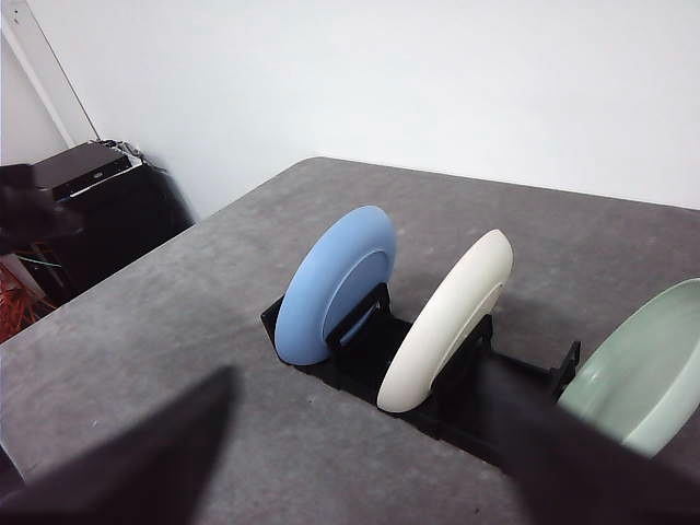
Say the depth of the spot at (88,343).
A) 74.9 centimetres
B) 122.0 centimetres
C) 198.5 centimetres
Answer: A) 74.9 centimetres
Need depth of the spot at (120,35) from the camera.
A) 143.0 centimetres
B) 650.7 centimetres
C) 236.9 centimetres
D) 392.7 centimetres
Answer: A) 143.0 centimetres
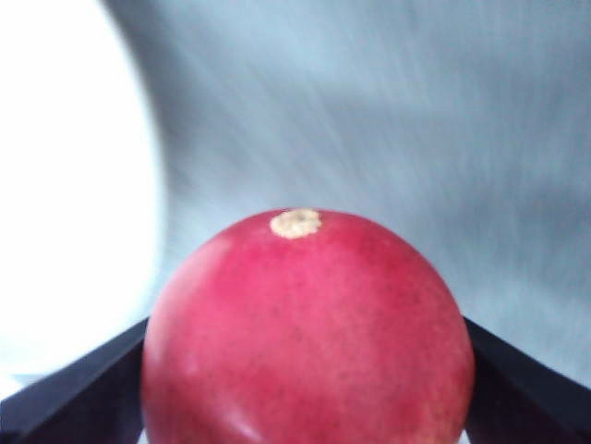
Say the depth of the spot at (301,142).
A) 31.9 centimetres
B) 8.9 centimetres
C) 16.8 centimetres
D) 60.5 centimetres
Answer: C) 16.8 centimetres
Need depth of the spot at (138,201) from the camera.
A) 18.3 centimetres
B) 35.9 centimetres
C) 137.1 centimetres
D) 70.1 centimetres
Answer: A) 18.3 centimetres
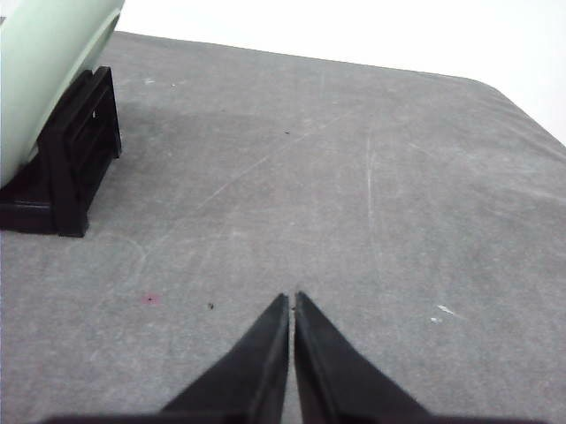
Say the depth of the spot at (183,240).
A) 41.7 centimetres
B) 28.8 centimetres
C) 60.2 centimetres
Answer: B) 28.8 centimetres
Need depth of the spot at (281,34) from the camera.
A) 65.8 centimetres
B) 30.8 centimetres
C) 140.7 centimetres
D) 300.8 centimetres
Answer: A) 65.8 centimetres
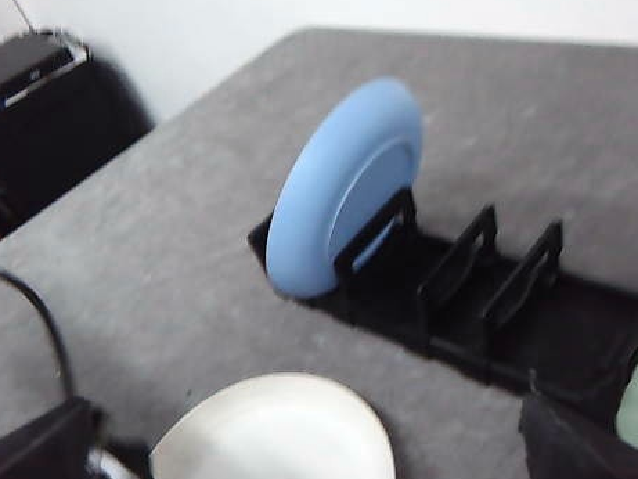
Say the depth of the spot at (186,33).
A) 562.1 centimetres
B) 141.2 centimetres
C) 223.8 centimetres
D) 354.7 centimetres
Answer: B) 141.2 centimetres
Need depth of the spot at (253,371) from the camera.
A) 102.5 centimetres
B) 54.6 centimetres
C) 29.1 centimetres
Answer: B) 54.6 centimetres
